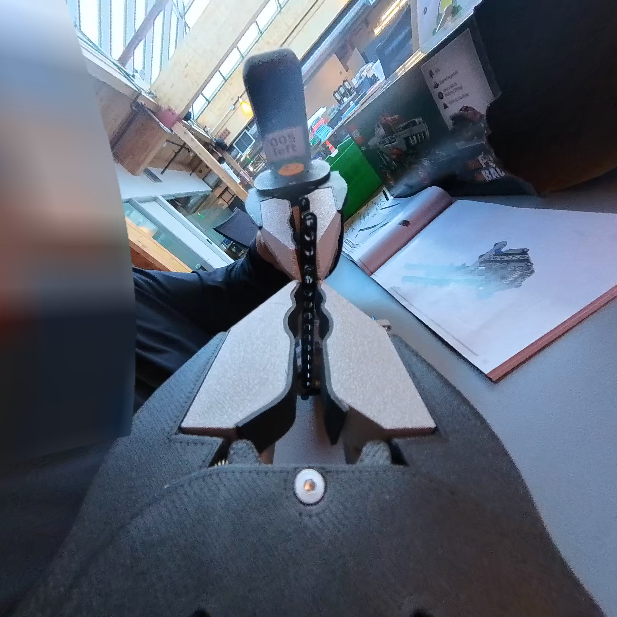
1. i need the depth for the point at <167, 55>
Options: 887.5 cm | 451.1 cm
451.1 cm
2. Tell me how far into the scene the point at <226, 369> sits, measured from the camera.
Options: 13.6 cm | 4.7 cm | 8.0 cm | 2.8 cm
8.0 cm
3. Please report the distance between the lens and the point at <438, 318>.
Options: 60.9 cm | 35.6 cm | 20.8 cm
20.8 cm
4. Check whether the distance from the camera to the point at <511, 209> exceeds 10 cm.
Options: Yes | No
Yes
